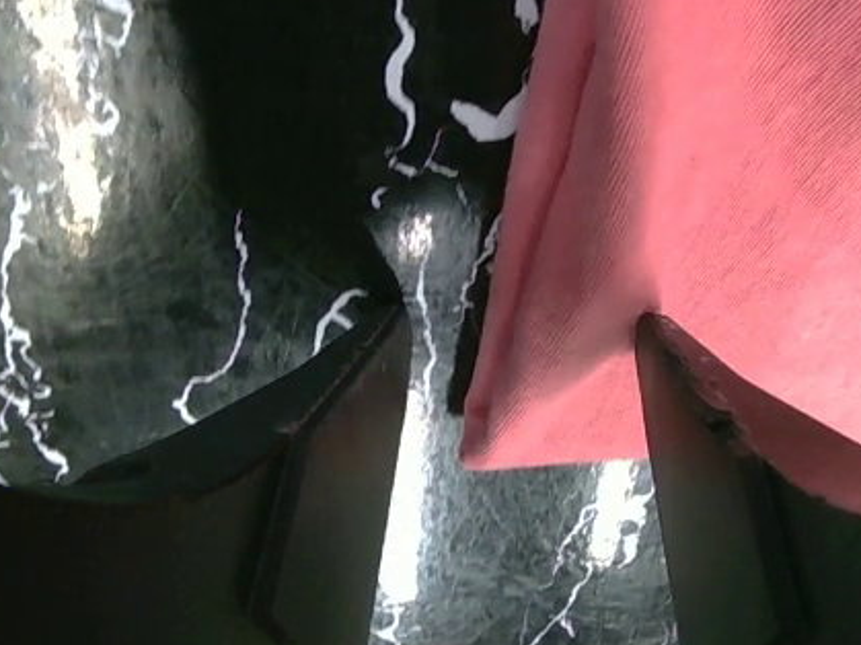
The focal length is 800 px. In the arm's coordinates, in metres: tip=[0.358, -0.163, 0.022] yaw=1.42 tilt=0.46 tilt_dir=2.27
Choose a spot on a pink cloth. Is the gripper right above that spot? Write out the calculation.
Pink cloth: pixel (855, 122)
Spot straight below the gripper: (522, 335)
Gap right in the picture ≈ 0.056 m
Gap up in the picture ≈ 0.041 m
Picture right, in the arm's axes = (cos(yaw), sin(yaw)) = (cos(1.42), sin(1.42)) = (0.150, 0.989)
Picture up, in the arm's axes = (-sin(yaw), cos(yaw)) = (-0.989, 0.150)
Move = gap right × picture right + gap up × picture up = 0.056 × (0.150, 0.989) + 0.041 × (-0.989, 0.150) = (-0.032, 0.062) m
Goal = tip + move = (0.358, -0.163) + (-0.032, 0.062) = (0.326, -0.101) m
Length of the move = √((-0.032)² + 0.062²) = 0.070 m
Lined up (within 0.02 m)? 0.070 ≥ 0.02, so no
